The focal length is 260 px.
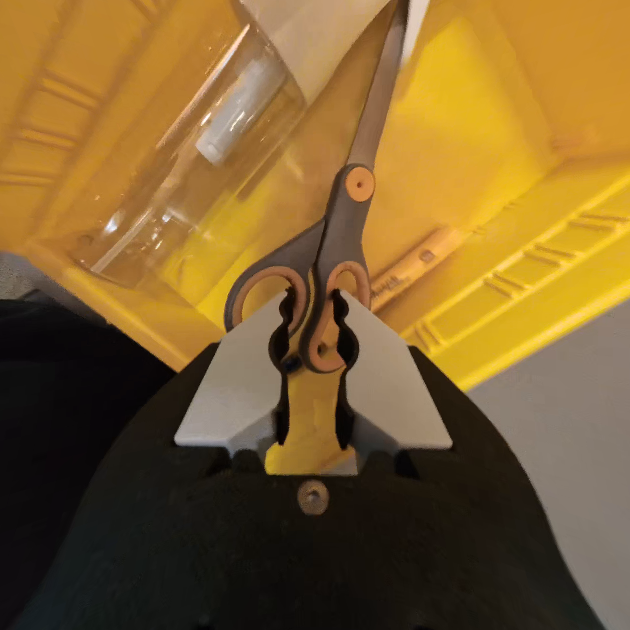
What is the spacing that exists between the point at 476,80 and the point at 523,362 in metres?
0.212

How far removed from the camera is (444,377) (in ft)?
0.266

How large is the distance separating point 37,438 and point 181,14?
0.774ft

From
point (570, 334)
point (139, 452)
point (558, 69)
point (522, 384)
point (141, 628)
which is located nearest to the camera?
point (141, 628)

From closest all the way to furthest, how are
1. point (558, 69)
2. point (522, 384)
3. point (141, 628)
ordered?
point (141, 628)
point (558, 69)
point (522, 384)

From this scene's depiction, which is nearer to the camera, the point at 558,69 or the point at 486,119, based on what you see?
the point at 558,69

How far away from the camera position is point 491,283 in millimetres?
143

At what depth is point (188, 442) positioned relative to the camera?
6.3 cm

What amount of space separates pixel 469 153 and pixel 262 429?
0.649ft

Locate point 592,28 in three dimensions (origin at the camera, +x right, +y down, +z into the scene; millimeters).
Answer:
(116, -120, 111)

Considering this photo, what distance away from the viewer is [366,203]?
0.149 metres

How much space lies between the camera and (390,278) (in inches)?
7.36

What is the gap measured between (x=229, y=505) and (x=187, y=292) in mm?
195

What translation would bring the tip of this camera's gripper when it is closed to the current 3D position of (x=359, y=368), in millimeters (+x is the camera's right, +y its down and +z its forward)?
(14, 31, -69)

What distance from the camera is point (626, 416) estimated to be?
0.246 meters

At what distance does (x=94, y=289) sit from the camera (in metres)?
0.164

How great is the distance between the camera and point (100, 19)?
101 millimetres

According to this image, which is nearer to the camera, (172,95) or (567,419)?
(172,95)

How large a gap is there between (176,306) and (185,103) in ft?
0.429

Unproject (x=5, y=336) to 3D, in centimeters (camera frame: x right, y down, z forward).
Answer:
(-22.1, 1.6, 18.8)

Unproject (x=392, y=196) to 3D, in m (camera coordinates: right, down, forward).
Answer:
(0.052, -0.080, 0.178)

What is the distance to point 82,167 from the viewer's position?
0.466 feet

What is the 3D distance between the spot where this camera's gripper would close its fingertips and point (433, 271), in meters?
0.093

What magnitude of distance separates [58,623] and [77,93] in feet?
0.565

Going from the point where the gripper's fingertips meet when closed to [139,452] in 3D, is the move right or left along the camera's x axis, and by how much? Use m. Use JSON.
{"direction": "left", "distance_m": 0.040}

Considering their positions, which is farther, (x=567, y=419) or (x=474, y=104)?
(x=567, y=419)

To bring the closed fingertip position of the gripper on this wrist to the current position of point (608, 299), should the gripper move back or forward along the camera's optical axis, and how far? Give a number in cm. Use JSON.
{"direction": "back", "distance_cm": 5.0}
